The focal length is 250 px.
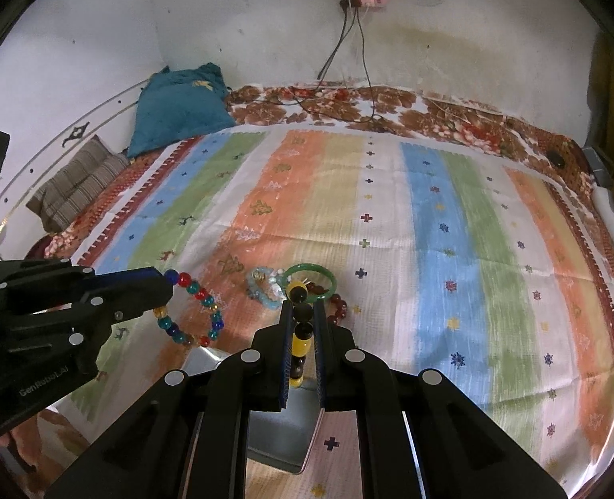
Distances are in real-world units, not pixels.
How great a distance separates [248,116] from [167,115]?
11.34 inches

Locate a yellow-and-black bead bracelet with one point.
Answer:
[300,341]

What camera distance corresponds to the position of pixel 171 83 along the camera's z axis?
0.75m

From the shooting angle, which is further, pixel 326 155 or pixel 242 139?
pixel 242 139

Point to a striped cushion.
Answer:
(75, 184)

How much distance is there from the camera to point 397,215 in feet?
1.34

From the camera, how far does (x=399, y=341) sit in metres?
0.27

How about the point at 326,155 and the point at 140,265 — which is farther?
the point at 326,155

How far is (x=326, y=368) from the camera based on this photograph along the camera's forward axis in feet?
0.24

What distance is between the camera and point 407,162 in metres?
0.52

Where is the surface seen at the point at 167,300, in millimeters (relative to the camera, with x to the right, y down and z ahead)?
(-79, 29, 121)

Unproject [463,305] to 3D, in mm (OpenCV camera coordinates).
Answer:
(219, 79, 290)

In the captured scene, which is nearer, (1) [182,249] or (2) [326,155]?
(1) [182,249]

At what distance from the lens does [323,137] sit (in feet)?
2.02

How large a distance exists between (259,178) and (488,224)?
0.48 metres

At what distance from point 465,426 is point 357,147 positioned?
616 mm

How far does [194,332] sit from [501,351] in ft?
1.36

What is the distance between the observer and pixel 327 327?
0.309 feet

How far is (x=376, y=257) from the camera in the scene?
354 mm
